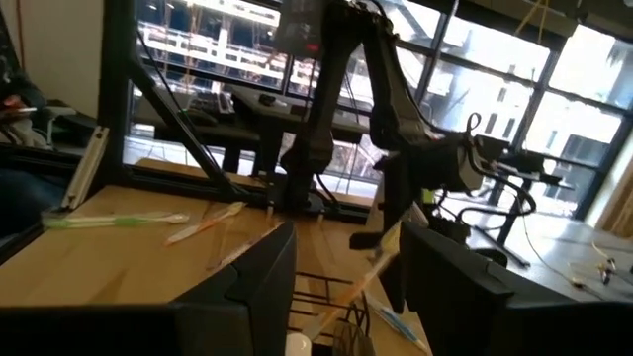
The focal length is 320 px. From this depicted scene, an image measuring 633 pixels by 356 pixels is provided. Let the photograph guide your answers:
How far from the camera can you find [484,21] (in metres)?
3.58

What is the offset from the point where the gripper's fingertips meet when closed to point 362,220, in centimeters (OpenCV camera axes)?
(7.7, 7.8, 60.5)

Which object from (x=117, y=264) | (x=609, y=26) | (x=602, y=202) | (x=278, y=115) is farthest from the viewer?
(x=602, y=202)

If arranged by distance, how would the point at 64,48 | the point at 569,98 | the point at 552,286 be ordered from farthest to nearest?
the point at 569,98 → the point at 64,48 → the point at 552,286

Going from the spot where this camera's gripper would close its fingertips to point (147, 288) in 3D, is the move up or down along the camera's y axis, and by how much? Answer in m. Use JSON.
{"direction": "down", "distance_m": 0.114}

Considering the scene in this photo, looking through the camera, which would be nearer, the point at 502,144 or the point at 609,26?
the point at 502,144

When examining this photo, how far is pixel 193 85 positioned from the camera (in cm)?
340.6

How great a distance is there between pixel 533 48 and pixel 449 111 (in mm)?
1227

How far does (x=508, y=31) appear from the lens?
3648 mm

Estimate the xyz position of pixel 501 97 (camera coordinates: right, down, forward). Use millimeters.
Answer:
(2219, -987, 3940)

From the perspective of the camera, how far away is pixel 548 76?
154.52 inches

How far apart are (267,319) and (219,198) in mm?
605

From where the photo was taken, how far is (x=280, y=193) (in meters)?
0.69

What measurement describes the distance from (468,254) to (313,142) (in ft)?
1.80

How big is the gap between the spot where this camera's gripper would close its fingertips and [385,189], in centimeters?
35.1

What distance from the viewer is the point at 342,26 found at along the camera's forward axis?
52.8 centimetres

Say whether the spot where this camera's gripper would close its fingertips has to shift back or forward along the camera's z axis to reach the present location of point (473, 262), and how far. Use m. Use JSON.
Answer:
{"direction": "back", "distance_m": 0.035}

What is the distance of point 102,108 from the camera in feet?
1.80

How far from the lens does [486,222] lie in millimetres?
3627

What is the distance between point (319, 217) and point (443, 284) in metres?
0.60

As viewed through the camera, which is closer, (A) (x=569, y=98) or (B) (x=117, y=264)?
(B) (x=117, y=264)

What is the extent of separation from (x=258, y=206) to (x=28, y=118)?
112.4 centimetres

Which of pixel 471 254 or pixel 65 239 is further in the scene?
pixel 65 239

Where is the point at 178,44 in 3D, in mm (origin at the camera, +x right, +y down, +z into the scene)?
(-1497, -1374, 3276)

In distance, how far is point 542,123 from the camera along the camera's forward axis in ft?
13.59

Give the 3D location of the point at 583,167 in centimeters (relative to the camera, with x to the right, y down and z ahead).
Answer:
(364.7, -12.9, 443.5)

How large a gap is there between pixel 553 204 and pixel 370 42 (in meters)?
5.10
